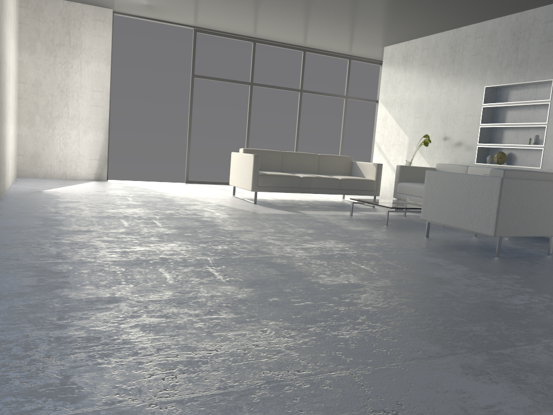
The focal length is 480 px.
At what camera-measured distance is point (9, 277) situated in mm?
2175

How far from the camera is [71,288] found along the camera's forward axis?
6.86 ft

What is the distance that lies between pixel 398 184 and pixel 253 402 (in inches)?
212

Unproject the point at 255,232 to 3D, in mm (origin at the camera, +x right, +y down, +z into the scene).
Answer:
(-170, 200, 3821)

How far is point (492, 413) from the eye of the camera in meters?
1.31

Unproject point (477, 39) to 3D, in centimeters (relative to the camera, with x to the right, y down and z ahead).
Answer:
(261, -219, 622)

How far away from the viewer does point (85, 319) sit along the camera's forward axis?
1.75m

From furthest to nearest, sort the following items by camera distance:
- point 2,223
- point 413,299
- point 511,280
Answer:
point 2,223 > point 511,280 > point 413,299

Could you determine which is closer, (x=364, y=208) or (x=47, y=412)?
(x=47, y=412)

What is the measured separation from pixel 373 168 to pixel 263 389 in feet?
17.8

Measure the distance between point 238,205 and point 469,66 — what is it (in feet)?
11.9

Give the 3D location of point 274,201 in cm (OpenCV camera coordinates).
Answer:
(-2, -8, 625)

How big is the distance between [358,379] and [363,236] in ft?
8.61

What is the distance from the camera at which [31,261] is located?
246cm

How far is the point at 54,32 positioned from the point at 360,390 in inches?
273

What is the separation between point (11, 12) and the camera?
17.7 feet

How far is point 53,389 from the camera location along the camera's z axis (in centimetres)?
125

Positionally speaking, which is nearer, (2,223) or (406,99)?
(2,223)

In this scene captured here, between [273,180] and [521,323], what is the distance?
12.9 feet

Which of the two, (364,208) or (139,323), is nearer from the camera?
(139,323)

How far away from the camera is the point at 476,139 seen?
6214 millimetres

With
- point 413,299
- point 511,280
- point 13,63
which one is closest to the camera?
point 413,299

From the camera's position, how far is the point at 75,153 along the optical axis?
7.02 m
